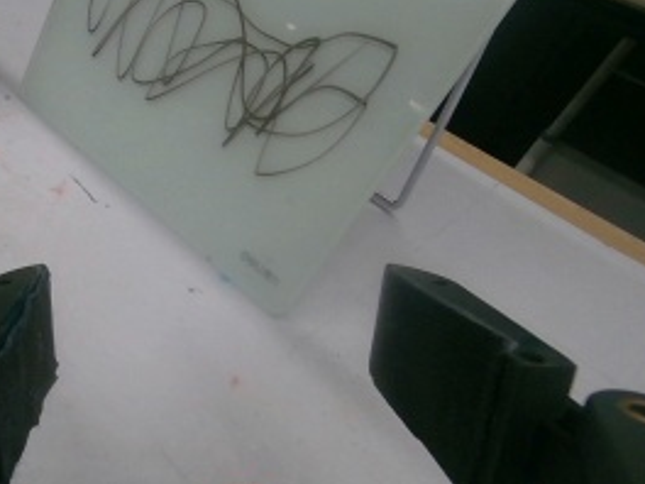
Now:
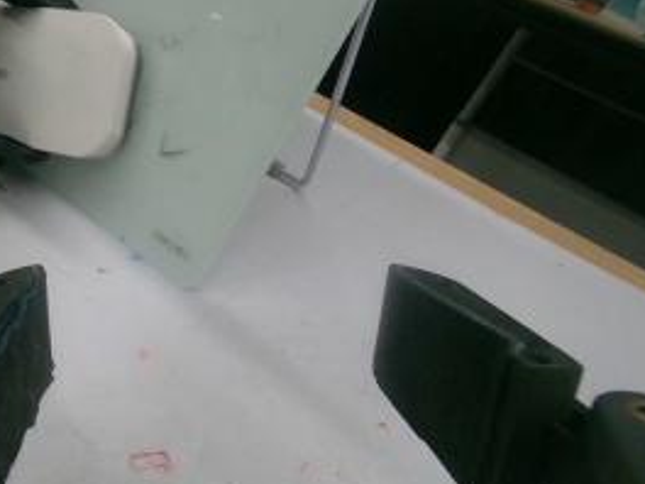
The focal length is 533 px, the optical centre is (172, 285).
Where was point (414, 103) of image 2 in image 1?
[495, 117]
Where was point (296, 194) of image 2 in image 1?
[389, 217]
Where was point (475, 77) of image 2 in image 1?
[567, 90]
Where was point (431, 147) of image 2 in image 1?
[515, 163]
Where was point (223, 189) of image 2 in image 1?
[324, 213]
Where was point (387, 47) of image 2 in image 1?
hidden
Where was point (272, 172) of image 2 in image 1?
[363, 192]
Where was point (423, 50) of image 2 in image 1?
[510, 61]
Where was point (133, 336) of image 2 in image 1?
[223, 361]
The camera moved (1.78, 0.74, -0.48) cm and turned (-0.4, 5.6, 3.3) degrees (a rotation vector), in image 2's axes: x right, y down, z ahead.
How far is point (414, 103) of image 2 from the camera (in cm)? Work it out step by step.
In image 1: (495, 117)
Lens distortion: small
With the camera's turn undone = (495, 117) rotated by (0.4, -5.6, -3.3) degrees = (419, 106)
Disparity in x = 419 - 414 = 5 px, too small to triangulate
Depth ~ 163.0 cm
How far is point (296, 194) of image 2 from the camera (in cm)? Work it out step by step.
In image 1: (389, 217)
Lens distortion: small
With the camera's turn undone = (389, 217) rotated by (0.4, -5.6, -3.3) degrees = (326, 205)
Disparity in x = 326 - 296 = 30 px
Pixels from centre = 326 - 172 = 154 px
Depth = (focal length * move right - pixels from centre * move ahead) / disparity = (533 * 1.78 - 154 * (-0.48)) / 30 = (948.74 - (-73.92)) / 30 = 1022.66 / 30 = 34.1 cm
